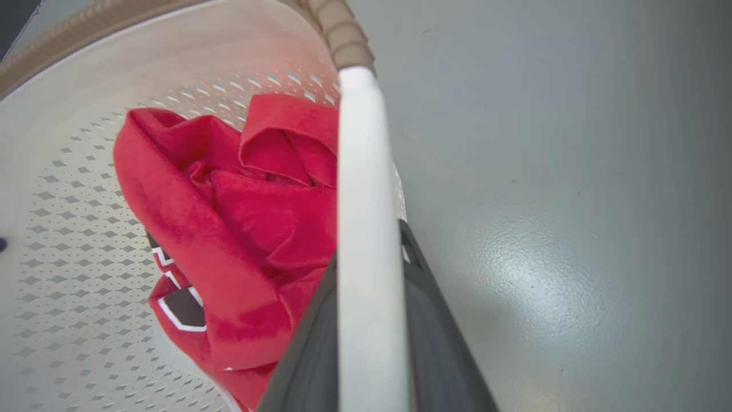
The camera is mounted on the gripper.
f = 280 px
Euclidean the surface at [140, 142]–the surface at [179, 64] (inches) = 2
lens-to-surface at [140, 142] distance (inches) = 5
point-to-point distance the surface at [218, 206]–the surface at [229, 65] (inches) = 3
